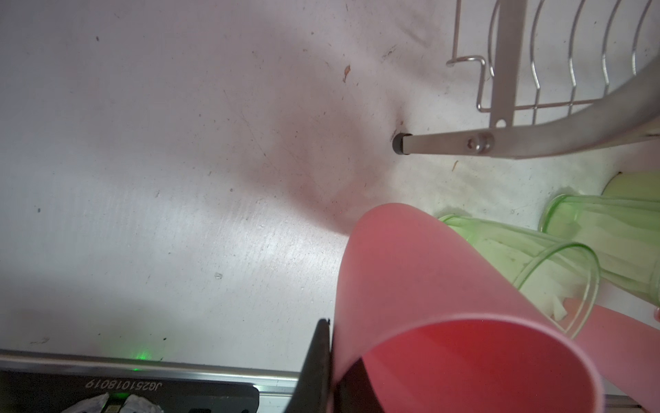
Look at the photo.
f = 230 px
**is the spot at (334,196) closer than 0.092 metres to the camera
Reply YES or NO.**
NO

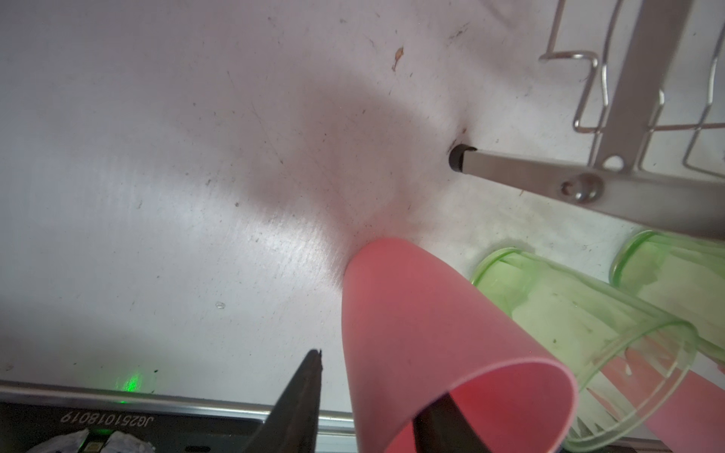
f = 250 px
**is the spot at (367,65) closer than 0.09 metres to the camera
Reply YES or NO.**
NO

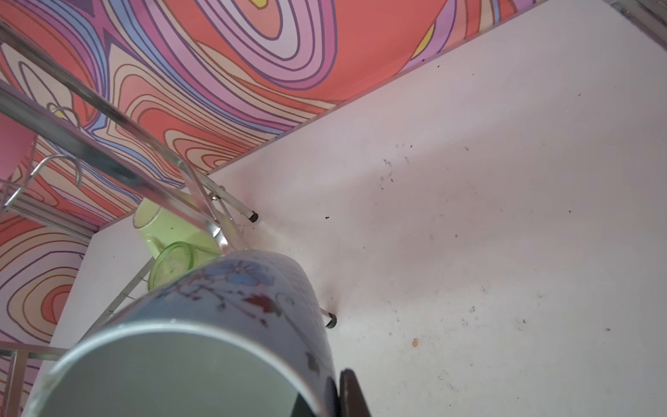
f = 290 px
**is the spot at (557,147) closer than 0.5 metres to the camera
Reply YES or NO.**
YES

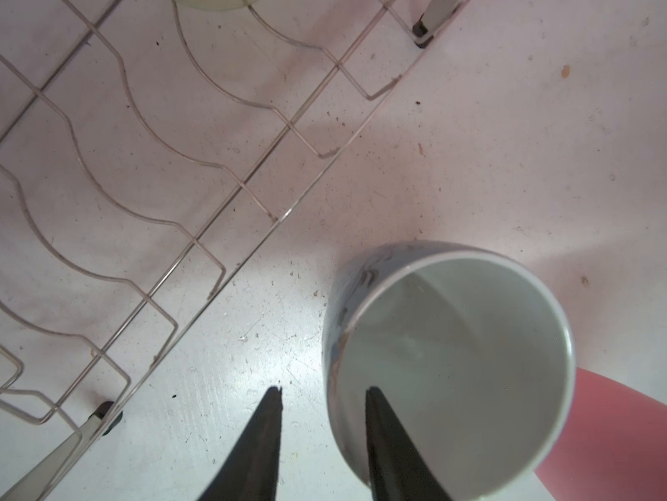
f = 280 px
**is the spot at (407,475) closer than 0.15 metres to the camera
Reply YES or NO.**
YES

